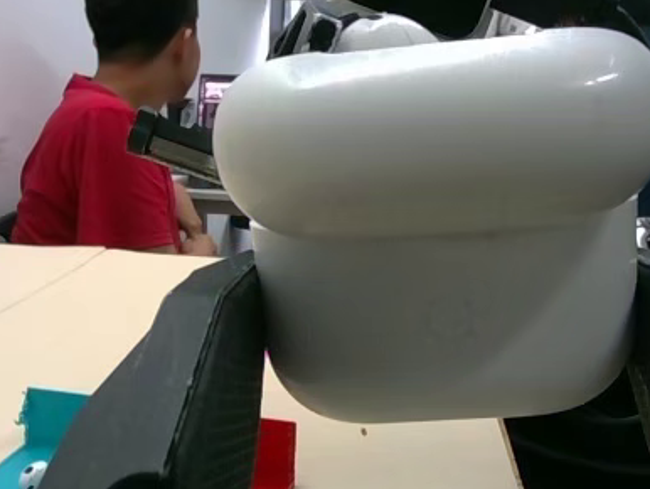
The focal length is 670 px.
the point at column 164, row 412 camera range:
6.4 cm
the point at column 271, row 113 depth (from camera):
7.6 cm
shallower of the point at column 71, row 177 and the point at column 399, row 176:
the point at column 399, row 176
depth reading for the point at column 576, row 142:
7.1 cm
the point at column 625, row 193 distance from viewpoint:
7.6 cm
spatial distance the point at column 625, row 193 to the point at column 164, row 412:
5.6 cm
